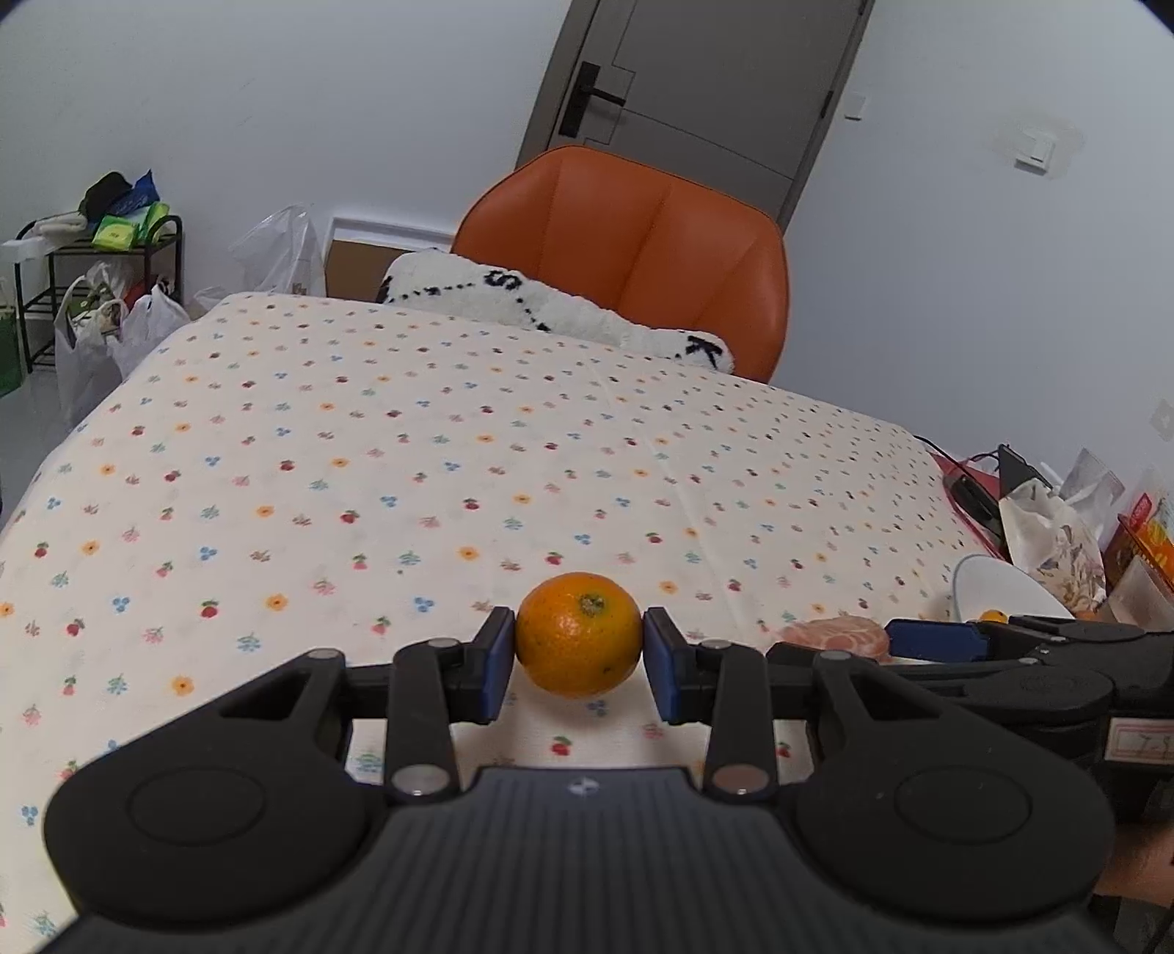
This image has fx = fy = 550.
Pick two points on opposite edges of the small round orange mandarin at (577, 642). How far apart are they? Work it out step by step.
True span ≈ 3.6 cm
Opposite edges: (577, 572), (577, 698)
Span in the image = 698 - 572 = 126 px
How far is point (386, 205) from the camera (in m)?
1.359
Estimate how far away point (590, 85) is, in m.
1.228
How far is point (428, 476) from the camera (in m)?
0.252
